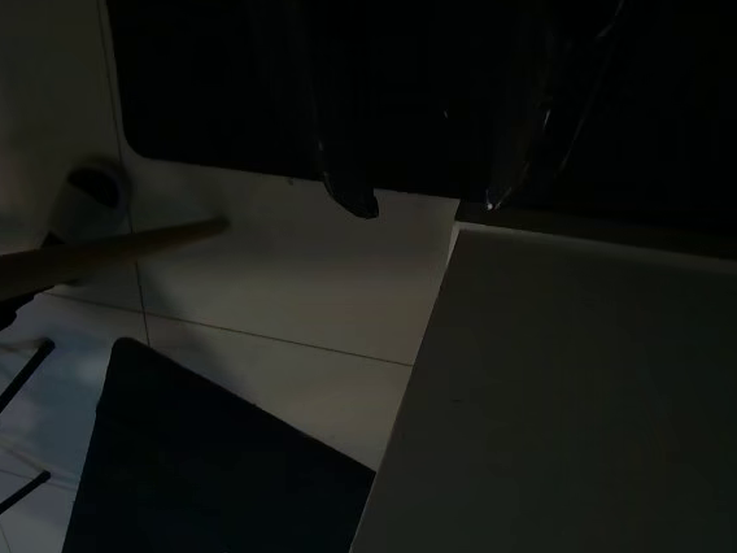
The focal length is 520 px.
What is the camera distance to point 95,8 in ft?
2.298

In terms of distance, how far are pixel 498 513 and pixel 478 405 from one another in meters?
0.083

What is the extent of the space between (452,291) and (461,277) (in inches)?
1.28

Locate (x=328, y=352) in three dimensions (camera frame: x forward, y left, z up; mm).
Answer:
(864, 66, -125)

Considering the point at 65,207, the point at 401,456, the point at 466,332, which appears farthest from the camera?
the point at 65,207

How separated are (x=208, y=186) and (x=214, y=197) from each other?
20 mm

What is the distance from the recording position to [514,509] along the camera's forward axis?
262 mm

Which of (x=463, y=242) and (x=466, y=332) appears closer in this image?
(x=466, y=332)

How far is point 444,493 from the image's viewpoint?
0.881ft

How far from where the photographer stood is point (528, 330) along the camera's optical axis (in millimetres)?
420

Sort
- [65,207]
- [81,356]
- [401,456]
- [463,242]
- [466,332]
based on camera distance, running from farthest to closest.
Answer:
[81,356], [65,207], [463,242], [466,332], [401,456]

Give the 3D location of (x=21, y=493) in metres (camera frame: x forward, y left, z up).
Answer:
(1.114, 0.736, -0.462)

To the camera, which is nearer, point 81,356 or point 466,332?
point 466,332

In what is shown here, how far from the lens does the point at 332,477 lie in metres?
0.960

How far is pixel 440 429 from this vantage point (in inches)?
12.26

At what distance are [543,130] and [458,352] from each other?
12.79 inches

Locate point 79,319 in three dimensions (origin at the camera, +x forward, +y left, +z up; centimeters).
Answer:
(97.0, 53.6, -8.0)

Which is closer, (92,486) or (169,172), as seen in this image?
(169,172)

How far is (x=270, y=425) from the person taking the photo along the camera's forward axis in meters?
0.960

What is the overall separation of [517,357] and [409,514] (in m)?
0.167

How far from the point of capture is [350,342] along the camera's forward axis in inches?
33.22

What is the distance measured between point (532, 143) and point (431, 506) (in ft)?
0.754

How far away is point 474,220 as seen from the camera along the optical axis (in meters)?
0.628
